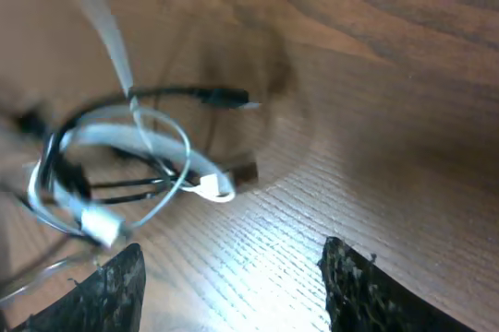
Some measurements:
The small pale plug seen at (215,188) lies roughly 102 mm from the fingertips.
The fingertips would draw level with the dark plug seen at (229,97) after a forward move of 122 mm.
